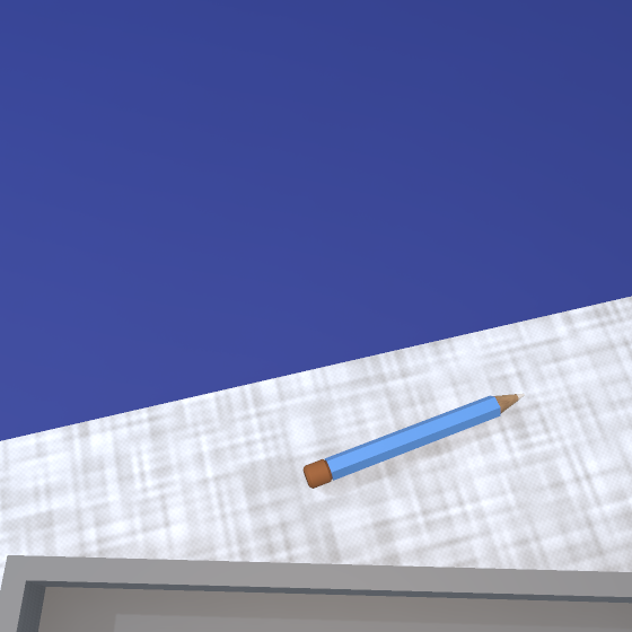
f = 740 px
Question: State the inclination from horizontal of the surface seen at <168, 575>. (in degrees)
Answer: 0

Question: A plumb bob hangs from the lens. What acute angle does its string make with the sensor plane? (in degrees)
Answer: 64

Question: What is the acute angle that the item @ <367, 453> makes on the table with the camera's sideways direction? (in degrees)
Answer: 21

